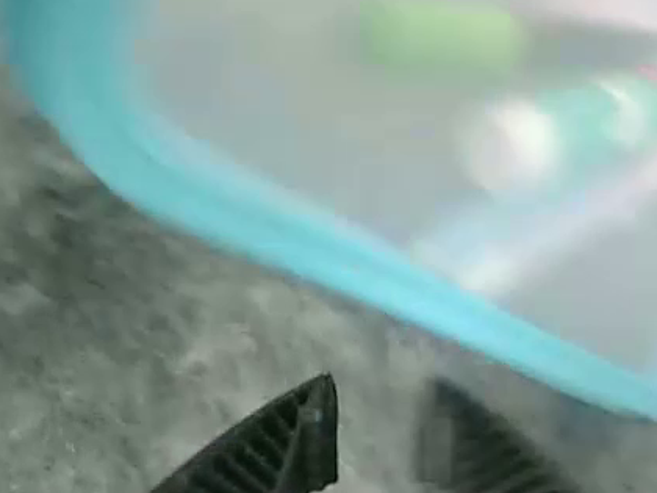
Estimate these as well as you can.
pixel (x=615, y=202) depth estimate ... 0.221 m
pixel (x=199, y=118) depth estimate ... 0.188 m
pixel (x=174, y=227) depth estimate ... 0.206 m
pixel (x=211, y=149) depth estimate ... 0.187 m
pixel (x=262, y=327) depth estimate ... 0.203 m
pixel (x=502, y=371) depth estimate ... 0.210 m
